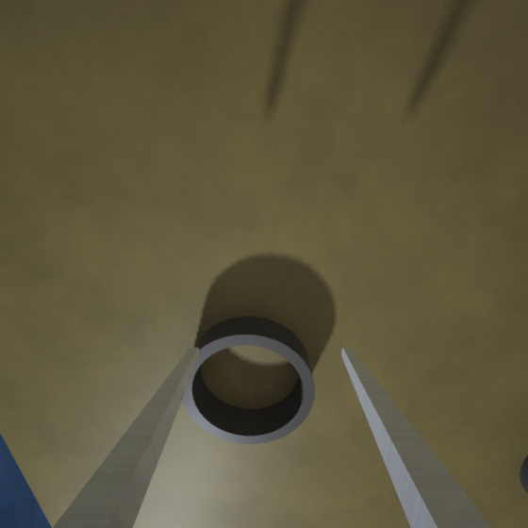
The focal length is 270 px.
[request] You're looking through the wrist camera. How would you move to aim straight at the roll of tape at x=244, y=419? Answer in a sentence.
[reply] Move 0.7 inches left and 3.7 inches down to align with the roll of tape.
[request] Straight-line distance, gripper fingertips to the point at x=19, y=323? Tell me briefly.
[reply] approx 7.7 inches
[request] Is the gripper pointing at the point at x=455, y=199 tightly enough, meaning within 2 inches? (yes/no)
[reply] No
